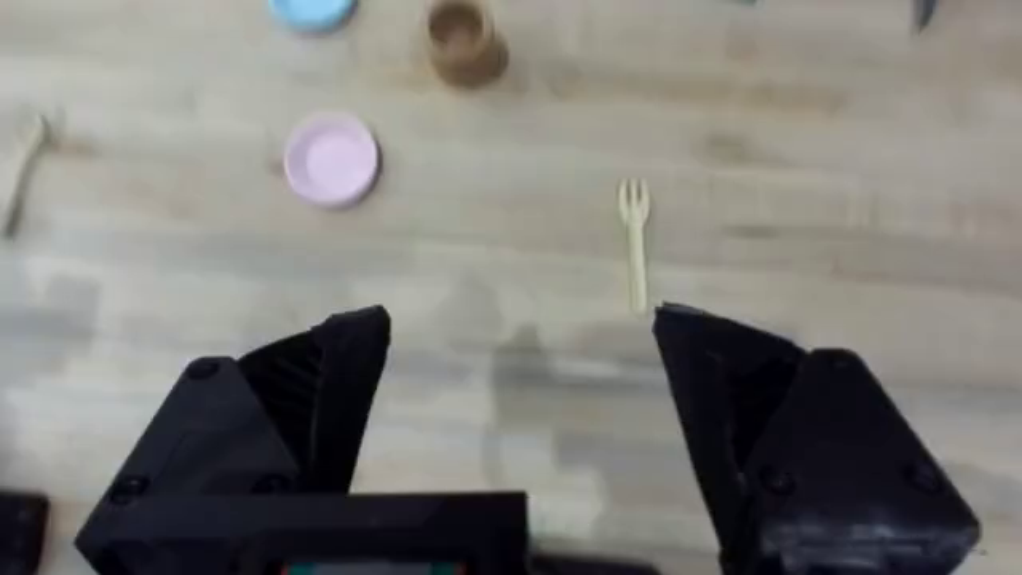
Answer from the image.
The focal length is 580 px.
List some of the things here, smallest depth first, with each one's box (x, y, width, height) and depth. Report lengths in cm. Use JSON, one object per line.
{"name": "brown cup", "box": [426, 0, 82, 88], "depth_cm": 45.3}
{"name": "beige spoon", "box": [618, 179, 34, 136], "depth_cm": 48.8}
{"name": "pink bowl", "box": [284, 115, 96, 93], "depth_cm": 49.8}

